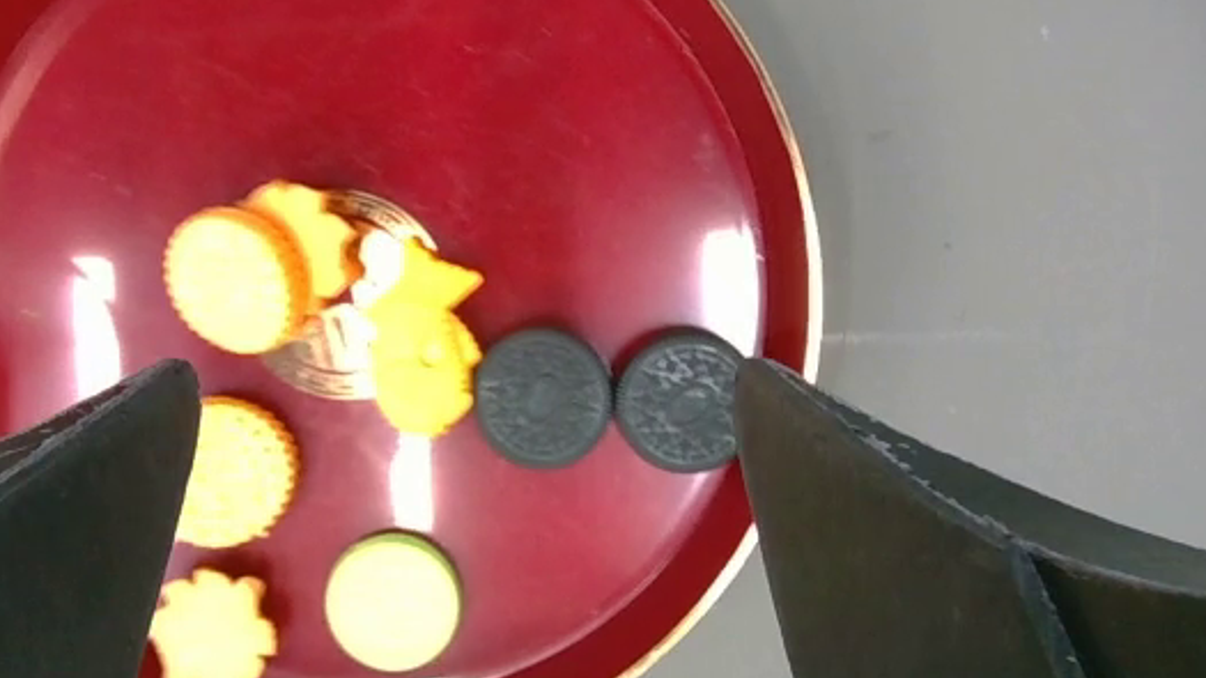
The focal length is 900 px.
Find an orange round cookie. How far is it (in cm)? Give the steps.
Pixel: (235, 265)
Edge pixels: (210, 210), (265, 349)
Size in the image = sqrt((265 - 210)**2 + (349 - 210)**2) = 149 px
True size ~ 4.7 cm
Distance = focal length * true size / size in the image = 900 * 4.7 / 149 = 28.4 cm
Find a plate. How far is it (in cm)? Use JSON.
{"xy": [382, 8], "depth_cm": 29.9}
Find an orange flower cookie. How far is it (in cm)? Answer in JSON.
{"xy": [214, 637], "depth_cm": 29.6}
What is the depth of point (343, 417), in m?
0.30
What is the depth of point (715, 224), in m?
0.29
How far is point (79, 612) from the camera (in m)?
0.10
